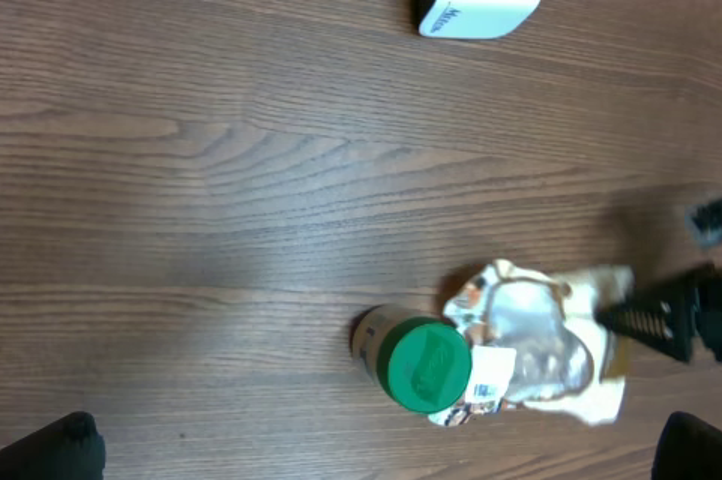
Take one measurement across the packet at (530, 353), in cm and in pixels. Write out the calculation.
Actual span ≈ 12.9 cm
Edge pixels: (527, 407), (536, 271)
Span in the image = √((536 - 527)² + (407 - 271)²) = 136 px
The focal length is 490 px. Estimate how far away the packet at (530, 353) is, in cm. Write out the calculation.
Distance = focal length × actual span / span in the image = 490 × 12.9 / 136 = 46.5 cm
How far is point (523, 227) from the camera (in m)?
0.452
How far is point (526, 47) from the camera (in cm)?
43.8
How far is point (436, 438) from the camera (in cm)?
44.3
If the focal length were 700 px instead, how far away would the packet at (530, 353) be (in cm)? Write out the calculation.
Distance = focal length × actual span / span in the image = 700 × 12.9 / 136 = 66.4 cm
